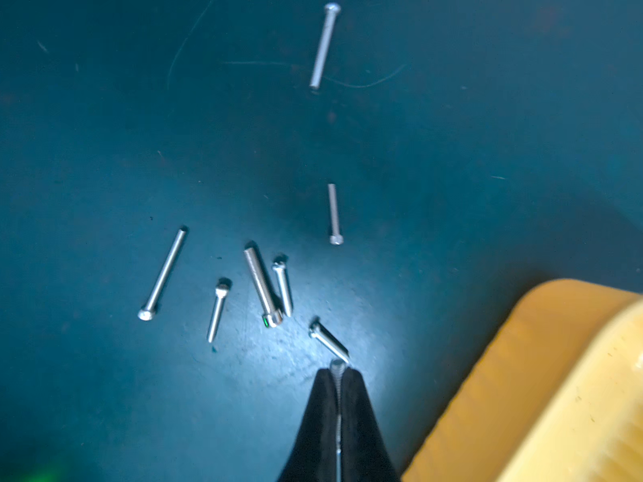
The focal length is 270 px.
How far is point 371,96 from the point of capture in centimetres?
16.2

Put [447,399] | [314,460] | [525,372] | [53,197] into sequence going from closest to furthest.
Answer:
1. [314,460]
2. [525,372]
3. [53,197]
4. [447,399]

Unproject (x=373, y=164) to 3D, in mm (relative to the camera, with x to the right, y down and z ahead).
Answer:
(33, -45, 167)

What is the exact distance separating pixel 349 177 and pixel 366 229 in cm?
3.2

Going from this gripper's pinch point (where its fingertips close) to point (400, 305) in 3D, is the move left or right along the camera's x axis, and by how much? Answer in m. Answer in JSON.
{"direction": "right", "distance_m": 0.047}

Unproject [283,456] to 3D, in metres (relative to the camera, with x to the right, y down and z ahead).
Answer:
(-0.025, 0.139, 0.192)

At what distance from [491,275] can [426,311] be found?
5.1 cm

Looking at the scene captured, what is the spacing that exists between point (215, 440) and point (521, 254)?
0.785 feet

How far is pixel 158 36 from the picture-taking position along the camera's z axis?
155 mm

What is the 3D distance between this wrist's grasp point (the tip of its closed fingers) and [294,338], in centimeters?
8.9

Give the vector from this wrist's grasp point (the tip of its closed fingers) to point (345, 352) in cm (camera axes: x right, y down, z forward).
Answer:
(1.0, 2.2, 8.6)

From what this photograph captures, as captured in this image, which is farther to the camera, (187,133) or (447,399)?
(447,399)

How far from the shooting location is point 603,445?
0.646 ft

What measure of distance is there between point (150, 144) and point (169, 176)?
0.02 metres

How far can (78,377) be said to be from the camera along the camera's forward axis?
0.18 m

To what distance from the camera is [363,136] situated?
16.5 centimetres

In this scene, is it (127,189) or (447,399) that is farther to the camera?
(447,399)

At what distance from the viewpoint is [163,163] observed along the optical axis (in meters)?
0.16

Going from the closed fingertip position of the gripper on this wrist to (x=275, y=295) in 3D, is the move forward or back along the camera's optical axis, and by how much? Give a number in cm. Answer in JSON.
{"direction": "forward", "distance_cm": 8.0}

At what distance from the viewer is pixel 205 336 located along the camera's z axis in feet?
0.59

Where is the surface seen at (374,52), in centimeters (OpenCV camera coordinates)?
(3.2, -10.6, 15.8)

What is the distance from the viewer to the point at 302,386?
7.30 inches

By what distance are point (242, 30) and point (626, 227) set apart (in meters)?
0.28

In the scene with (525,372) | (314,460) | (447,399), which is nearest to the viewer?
(314,460)

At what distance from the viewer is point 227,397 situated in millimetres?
185

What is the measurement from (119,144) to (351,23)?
15.0 centimetres

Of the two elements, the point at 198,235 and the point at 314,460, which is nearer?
the point at 314,460
